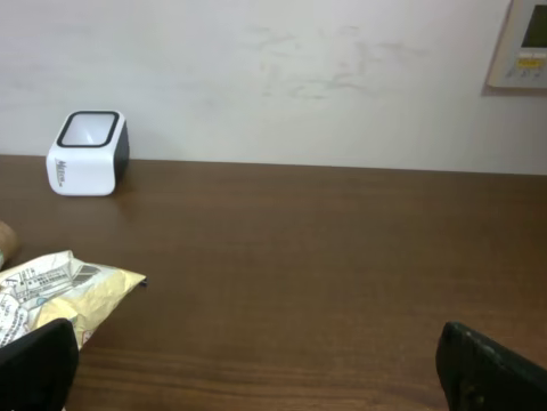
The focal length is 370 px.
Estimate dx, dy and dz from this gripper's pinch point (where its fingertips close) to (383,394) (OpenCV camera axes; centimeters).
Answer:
(8.5, 10.4, 17.9)

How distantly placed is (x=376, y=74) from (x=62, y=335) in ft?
1.768

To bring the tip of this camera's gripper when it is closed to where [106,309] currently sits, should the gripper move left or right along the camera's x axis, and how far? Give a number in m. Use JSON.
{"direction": "left", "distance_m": 0.120}

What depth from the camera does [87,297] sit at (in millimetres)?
257

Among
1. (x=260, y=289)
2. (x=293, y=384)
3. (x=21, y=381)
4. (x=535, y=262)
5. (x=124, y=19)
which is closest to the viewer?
(x=21, y=381)

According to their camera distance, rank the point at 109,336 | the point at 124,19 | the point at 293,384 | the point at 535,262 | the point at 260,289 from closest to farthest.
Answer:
the point at 293,384 → the point at 109,336 → the point at 260,289 → the point at 535,262 → the point at 124,19

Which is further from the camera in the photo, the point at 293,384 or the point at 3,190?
the point at 3,190

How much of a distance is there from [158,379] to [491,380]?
9.95 inches

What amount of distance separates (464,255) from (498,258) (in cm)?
3.7

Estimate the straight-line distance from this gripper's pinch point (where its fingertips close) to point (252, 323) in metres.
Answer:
0.241

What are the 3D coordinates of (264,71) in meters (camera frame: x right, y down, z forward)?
(-0.013, -0.196, 0.539)

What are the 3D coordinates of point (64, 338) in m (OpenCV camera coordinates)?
(-0.051, 0.032, 0.087)

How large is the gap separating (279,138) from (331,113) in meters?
0.088

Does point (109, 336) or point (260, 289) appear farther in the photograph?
point (260, 289)

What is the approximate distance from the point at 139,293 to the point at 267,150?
33.3 cm

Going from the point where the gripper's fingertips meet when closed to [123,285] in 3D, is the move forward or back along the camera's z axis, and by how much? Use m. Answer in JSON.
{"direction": "forward", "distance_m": 0.192}

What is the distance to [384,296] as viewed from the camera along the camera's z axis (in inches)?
14.40

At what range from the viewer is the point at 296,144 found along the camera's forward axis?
0.600 m

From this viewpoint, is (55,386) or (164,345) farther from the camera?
(164,345)

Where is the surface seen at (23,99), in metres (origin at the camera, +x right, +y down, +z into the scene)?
(-0.404, -0.170, 0.572)

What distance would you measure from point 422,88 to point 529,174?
24.6 cm

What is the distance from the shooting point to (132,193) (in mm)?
521

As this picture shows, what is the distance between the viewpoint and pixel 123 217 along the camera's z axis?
1.525 ft

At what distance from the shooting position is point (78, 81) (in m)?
0.556

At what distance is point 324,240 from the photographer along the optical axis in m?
0.443

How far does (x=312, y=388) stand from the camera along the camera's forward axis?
275 mm

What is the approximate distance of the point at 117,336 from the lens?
303mm
